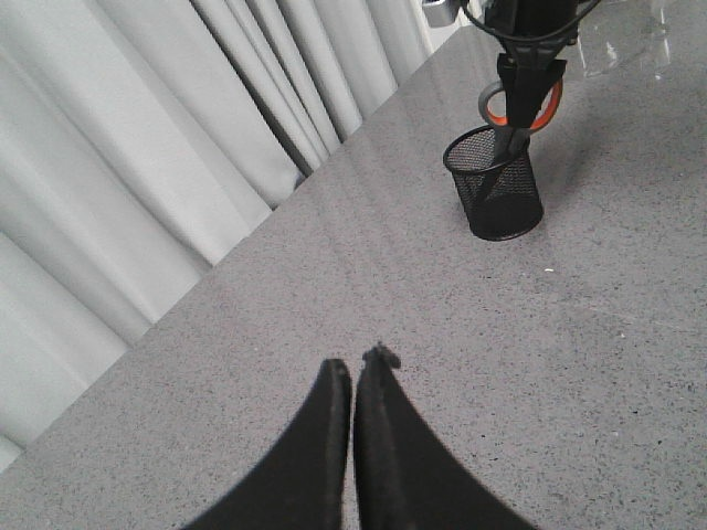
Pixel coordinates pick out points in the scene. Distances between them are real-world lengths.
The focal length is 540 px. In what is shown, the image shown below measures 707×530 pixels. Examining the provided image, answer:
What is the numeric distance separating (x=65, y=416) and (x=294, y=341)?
28.8 cm

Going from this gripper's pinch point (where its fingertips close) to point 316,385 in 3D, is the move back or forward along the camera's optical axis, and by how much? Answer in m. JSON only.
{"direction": "back", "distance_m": 0.019}

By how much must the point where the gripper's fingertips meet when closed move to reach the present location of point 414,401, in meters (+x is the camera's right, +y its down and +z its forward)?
(0.053, 0.104, 0.358)

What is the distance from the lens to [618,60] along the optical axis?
78.4cm

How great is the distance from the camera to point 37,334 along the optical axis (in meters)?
0.606

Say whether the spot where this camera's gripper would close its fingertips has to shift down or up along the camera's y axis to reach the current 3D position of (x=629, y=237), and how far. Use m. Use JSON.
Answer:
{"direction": "up", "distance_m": 0.038}

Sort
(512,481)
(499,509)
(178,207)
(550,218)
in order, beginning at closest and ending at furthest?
(499,509)
(512,481)
(550,218)
(178,207)

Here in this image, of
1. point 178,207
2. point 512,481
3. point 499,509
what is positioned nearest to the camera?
point 499,509

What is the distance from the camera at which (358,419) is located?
9.8 centimetres

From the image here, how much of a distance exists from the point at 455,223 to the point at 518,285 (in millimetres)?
134

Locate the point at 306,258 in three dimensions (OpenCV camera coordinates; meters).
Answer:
(-0.062, 0.021, 0.704)

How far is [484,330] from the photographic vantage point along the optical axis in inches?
19.92

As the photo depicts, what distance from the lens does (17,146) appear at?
0.565m

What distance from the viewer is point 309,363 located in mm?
557

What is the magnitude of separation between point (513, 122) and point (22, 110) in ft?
1.641

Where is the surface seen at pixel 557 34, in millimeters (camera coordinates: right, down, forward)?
(151, -155, 409)

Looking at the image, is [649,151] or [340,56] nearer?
[649,151]

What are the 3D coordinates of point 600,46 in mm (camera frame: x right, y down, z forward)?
(374, -298, 836)

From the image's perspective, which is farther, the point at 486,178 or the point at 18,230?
the point at 18,230

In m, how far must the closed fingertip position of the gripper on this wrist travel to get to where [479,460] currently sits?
0.336

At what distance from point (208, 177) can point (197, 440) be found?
350 millimetres

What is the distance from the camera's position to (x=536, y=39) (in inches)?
16.38

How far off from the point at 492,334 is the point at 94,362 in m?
0.472

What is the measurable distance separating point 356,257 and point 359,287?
0.187 feet

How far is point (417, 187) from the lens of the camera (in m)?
0.736

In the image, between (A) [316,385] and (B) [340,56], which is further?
(B) [340,56]

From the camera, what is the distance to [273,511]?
0.206 ft
